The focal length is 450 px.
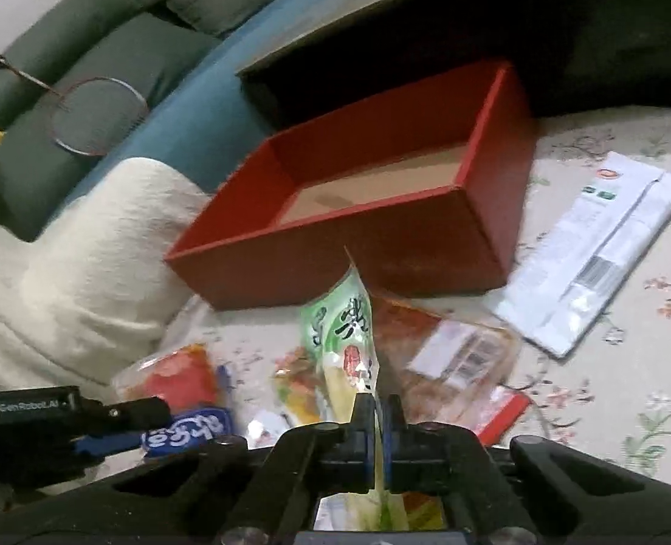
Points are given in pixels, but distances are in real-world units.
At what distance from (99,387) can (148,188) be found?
7.68 inches

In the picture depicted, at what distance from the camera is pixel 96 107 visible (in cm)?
85.5

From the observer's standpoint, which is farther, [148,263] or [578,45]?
[148,263]

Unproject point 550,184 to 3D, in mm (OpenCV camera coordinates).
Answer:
(142, -61, 276)

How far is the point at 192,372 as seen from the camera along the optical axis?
0.989 feet

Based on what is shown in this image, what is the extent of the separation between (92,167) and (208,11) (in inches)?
24.41

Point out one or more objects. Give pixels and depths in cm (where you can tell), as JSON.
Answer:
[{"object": "white flat packet", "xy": [594, 260], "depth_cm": 20.6}, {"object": "green corn pack", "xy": [343, 342]}, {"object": "racket", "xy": [84, 113], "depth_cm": 84.6}]

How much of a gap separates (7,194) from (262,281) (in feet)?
2.508

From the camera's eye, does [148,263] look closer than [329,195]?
Yes

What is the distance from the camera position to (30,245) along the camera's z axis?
2.067ft

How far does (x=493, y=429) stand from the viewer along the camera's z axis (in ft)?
0.602

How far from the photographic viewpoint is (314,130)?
44.2 cm

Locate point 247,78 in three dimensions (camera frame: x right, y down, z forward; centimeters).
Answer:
(-10.0, -21.5, 46.5)

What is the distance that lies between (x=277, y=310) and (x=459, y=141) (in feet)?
0.687

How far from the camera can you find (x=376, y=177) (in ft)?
1.370

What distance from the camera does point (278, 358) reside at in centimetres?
31.6

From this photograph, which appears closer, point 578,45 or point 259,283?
point 578,45

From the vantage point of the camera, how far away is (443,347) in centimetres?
22.7
